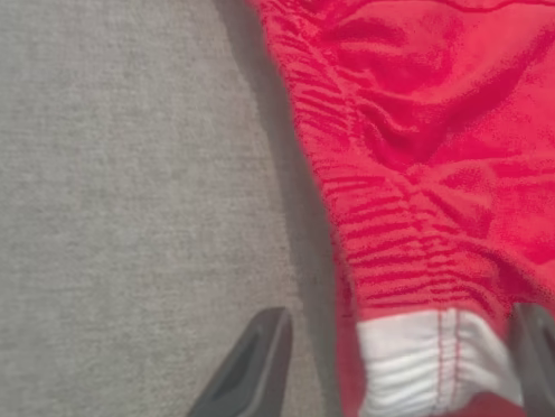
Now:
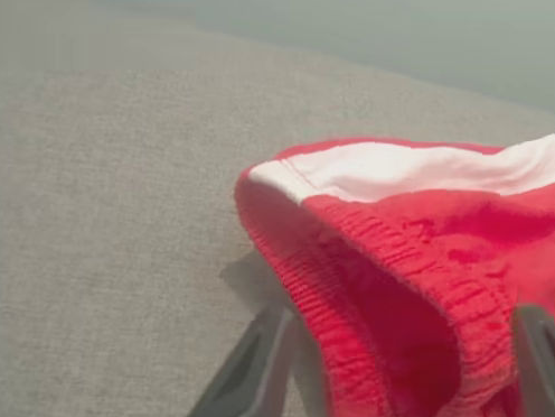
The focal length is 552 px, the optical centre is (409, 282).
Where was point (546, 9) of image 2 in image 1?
out of view
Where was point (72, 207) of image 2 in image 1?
out of view
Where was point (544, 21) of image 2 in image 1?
out of view
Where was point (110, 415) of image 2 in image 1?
out of view
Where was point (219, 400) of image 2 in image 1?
on the gripper
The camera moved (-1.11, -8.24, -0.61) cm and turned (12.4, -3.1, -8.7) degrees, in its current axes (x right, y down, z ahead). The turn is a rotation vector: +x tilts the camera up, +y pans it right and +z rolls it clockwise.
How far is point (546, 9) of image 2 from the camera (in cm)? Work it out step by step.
Match in image 1: out of view, so can't triangulate
Depth by eye ≈ 69.0 cm
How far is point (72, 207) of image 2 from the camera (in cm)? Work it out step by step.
Match in image 1: out of view, so can't triangulate
Depth by eye ≈ 20.5 cm
